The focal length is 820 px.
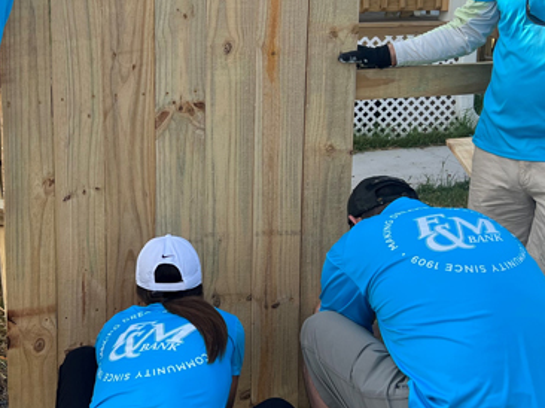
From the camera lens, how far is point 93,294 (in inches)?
113

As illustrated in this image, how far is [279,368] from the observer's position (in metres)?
3.14

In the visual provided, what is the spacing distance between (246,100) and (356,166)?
4154 millimetres

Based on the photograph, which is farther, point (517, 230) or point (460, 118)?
point (460, 118)

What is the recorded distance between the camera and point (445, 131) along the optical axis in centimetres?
823

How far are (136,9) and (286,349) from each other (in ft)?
4.48

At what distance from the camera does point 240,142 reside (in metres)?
2.89

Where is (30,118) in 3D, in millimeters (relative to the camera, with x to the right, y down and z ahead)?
(-806, -286, 2651)

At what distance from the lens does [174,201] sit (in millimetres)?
2888

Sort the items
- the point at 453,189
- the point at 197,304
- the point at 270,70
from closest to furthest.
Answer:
the point at 197,304 < the point at 270,70 < the point at 453,189

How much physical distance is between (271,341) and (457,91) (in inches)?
45.0

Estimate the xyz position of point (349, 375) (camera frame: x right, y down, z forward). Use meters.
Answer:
(0.21, 0.49, 2.42)

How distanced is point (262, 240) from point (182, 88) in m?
0.63

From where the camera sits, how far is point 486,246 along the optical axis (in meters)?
2.30

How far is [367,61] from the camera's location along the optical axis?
9.60 ft

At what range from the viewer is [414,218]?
2.38m

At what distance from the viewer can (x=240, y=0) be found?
2.77m

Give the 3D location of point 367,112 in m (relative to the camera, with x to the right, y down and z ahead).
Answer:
(0.90, -0.89, 8.15)

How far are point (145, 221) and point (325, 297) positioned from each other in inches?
27.2

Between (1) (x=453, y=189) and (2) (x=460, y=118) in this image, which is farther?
(2) (x=460, y=118)

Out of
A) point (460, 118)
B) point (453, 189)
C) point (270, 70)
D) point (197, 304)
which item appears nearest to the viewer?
point (197, 304)

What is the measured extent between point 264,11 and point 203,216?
75 centimetres

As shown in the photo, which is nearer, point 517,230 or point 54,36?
point 54,36
